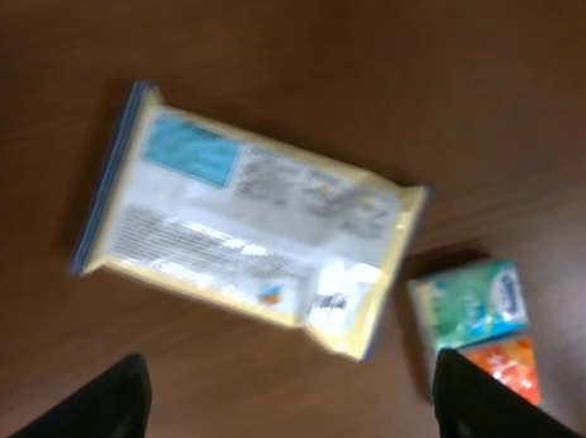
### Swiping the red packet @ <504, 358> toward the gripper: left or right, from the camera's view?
left

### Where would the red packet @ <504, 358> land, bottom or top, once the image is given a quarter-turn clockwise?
bottom

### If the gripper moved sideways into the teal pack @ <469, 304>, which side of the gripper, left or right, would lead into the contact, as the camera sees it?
right

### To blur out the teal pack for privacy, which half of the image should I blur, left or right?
right

